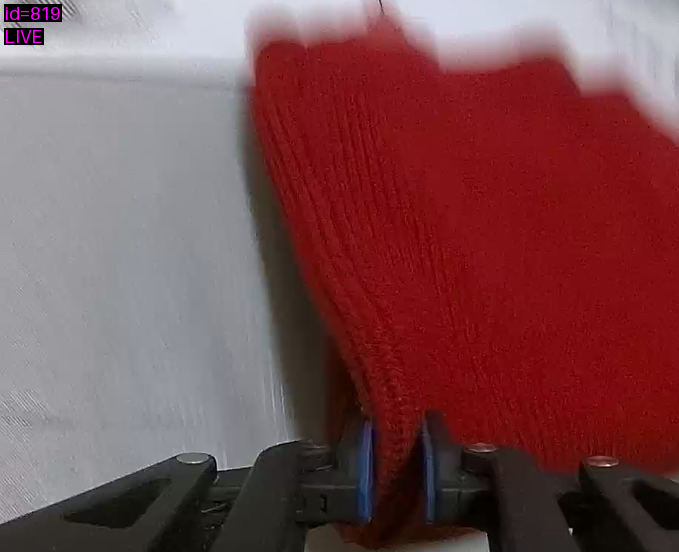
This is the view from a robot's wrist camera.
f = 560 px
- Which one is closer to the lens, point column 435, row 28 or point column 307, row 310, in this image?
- Point column 307, row 310.
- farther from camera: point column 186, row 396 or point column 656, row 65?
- Point column 656, row 65.
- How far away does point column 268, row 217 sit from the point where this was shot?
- 0.263 meters.
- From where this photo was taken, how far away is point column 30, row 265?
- 0.216 meters.
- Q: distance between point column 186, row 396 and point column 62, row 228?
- 0.095 meters.
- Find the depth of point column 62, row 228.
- 0.229 meters.
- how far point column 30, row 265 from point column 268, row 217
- 0.115 meters.
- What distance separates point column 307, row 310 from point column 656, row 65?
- 0.503 meters.
